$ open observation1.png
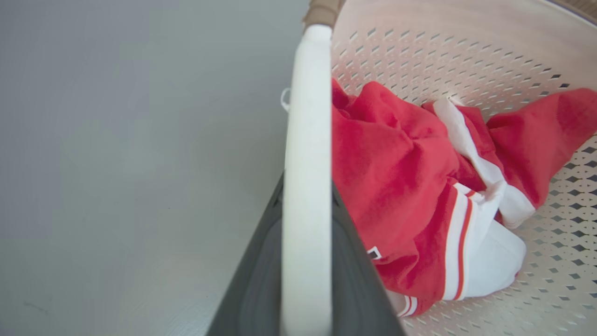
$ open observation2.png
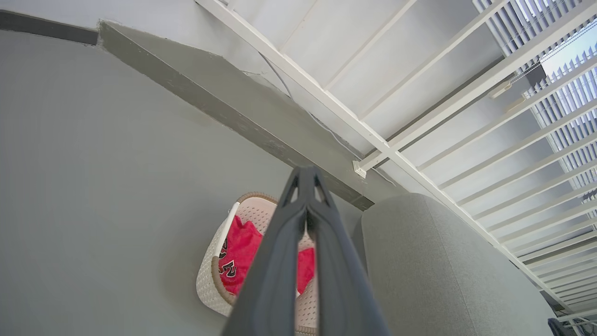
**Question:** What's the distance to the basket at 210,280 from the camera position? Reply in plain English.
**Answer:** Looks like 357 mm.

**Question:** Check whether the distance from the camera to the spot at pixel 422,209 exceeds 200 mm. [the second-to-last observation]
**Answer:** Nope.

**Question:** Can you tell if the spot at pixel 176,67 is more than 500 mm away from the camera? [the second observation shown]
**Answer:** Yep.

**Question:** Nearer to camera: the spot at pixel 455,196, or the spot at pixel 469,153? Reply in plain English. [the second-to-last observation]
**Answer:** The spot at pixel 455,196 is closer to the camera.

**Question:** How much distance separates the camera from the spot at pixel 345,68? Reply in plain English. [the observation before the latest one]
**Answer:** I'd say 156 mm.

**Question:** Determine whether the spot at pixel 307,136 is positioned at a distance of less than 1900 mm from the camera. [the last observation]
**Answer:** Yep.

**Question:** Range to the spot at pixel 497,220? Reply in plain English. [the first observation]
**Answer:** I'd estimate 176 mm.

